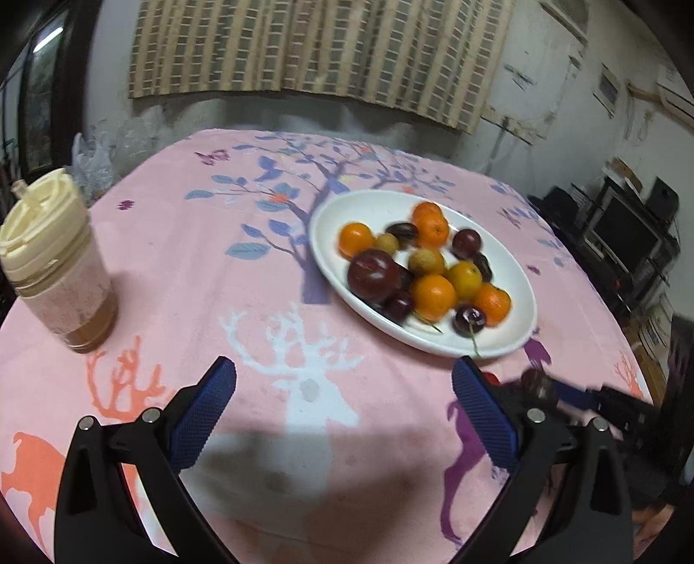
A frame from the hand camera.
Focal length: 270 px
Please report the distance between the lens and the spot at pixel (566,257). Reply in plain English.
Seen from the camera, the spot at pixel (566,257) lies at a depth of 41.5 cm.
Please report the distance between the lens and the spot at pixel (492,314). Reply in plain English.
Seen from the camera, the spot at pixel (492,314) lies at a depth of 22.0 cm.
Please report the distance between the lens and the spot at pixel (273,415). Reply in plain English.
Seen from the camera, the spot at pixel (273,415) lies at a depth of 15.0 cm.
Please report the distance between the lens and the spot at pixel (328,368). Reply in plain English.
Seen from the camera, the spot at pixel (328,368) lies at a depth of 18.2 cm.
